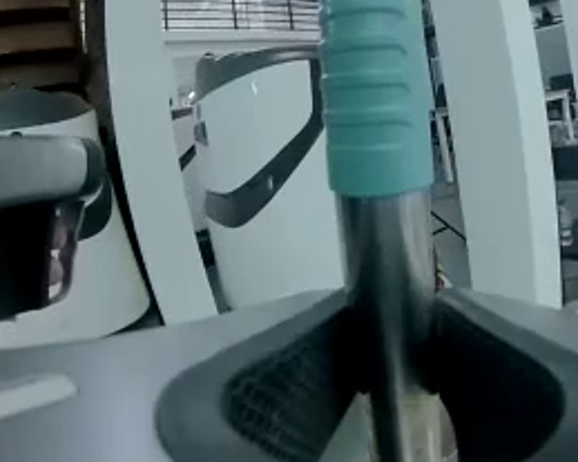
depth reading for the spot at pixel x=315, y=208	38.2 inches
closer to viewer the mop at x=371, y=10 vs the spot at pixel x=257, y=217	The mop at x=371, y=10
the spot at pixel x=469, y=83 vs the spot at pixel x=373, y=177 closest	The spot at pixel x=373, y=177
